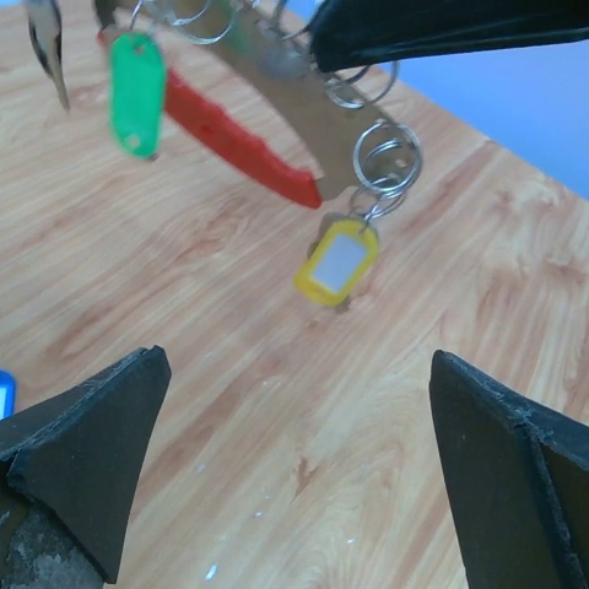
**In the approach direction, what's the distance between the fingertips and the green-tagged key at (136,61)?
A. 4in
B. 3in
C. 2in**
A.

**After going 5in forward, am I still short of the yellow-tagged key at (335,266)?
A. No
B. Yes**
A.

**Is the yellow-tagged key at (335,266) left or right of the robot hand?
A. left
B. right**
B.

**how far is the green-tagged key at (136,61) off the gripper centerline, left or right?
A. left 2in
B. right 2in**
A.

